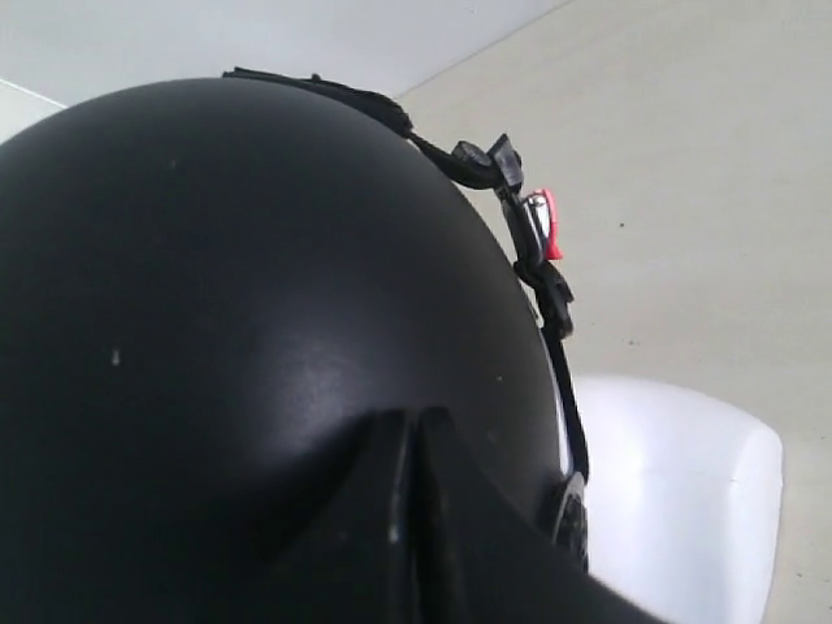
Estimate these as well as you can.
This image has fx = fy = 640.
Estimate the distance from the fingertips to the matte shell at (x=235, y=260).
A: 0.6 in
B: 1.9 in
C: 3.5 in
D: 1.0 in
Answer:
B: 1.9 in
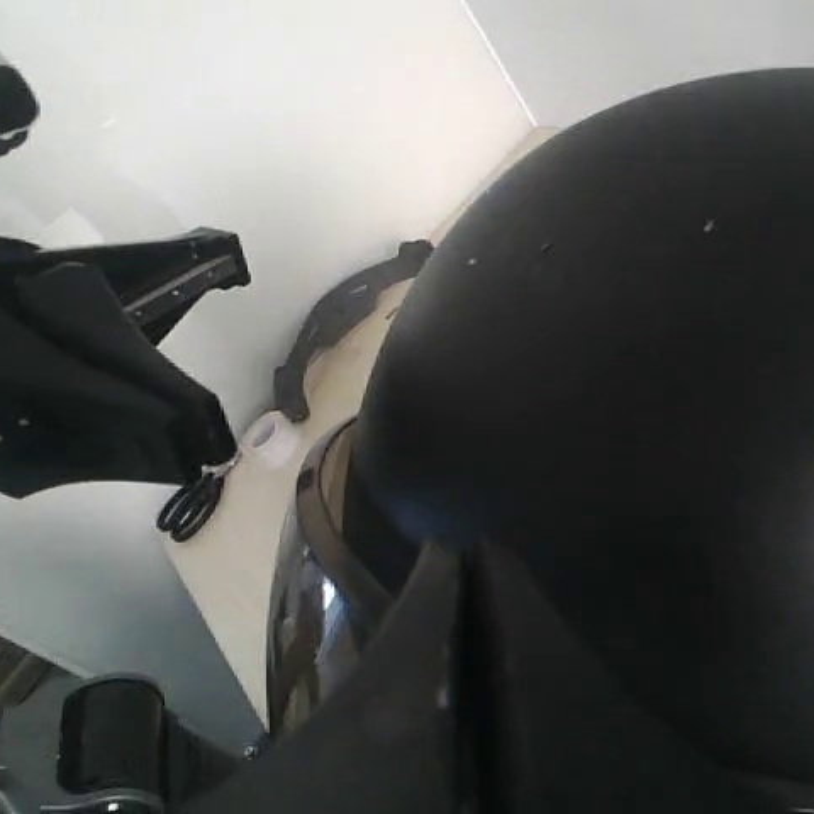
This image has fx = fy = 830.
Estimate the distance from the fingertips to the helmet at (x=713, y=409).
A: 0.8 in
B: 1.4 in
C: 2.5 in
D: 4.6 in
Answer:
C: 2.5 in
